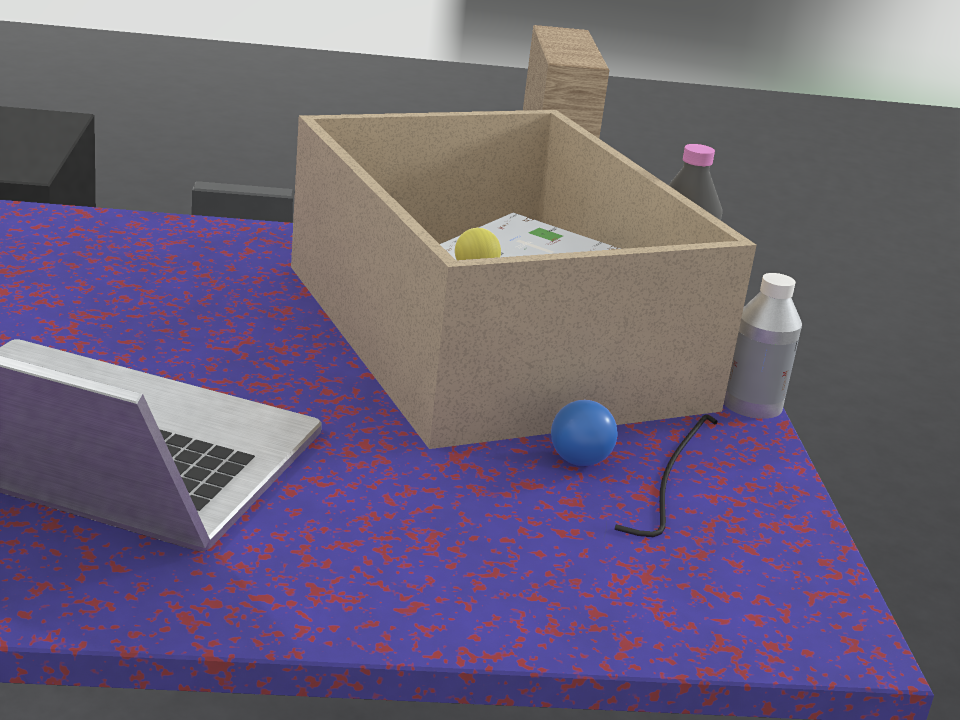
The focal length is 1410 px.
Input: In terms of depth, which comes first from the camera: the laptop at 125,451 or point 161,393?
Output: The laptop at 125,451, I think.
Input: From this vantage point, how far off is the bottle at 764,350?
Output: It's 1.3 m away.
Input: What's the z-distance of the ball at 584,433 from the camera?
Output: 1.2 m or so.
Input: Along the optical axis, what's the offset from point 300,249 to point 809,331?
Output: by 2.2 m
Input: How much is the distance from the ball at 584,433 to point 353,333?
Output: Close to 0.3 m.
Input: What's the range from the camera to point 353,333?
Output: Around 1.4 m.
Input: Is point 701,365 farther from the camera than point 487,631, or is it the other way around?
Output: Point 701,365 is further.
